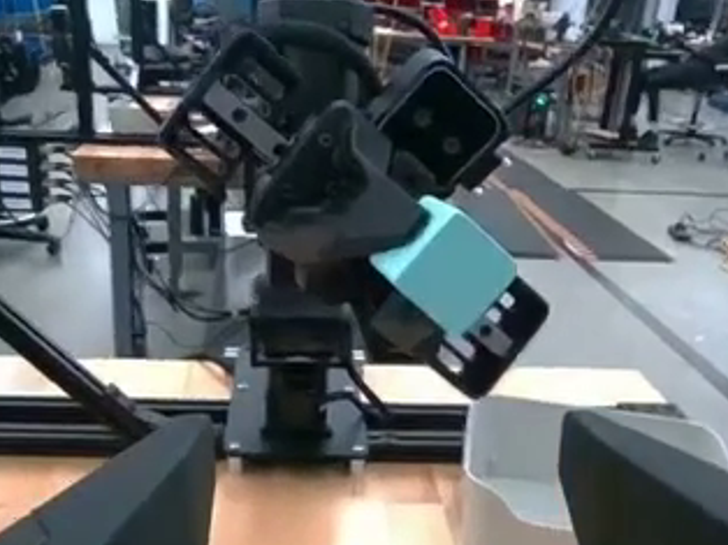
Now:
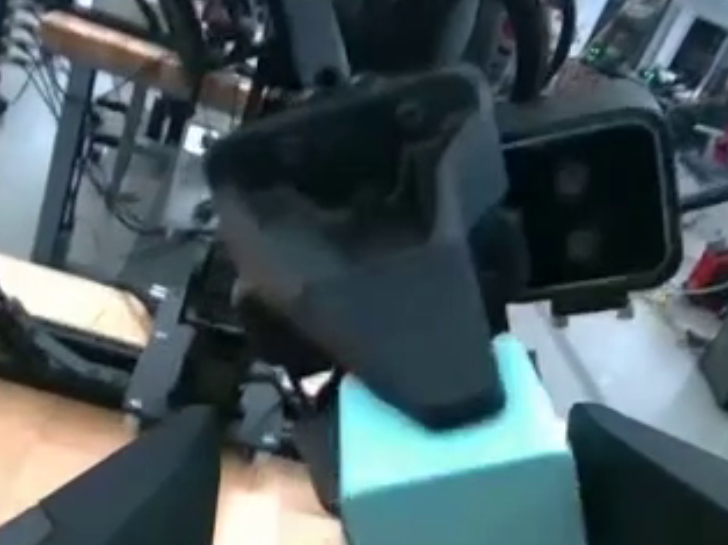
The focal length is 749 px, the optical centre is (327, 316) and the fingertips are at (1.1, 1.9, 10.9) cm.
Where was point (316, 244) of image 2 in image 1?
[323, 219]
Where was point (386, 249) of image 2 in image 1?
[354, 201]
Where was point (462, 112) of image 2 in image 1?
[348, 121]
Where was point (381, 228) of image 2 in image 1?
[346, 196]
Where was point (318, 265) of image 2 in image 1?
[330, 226]
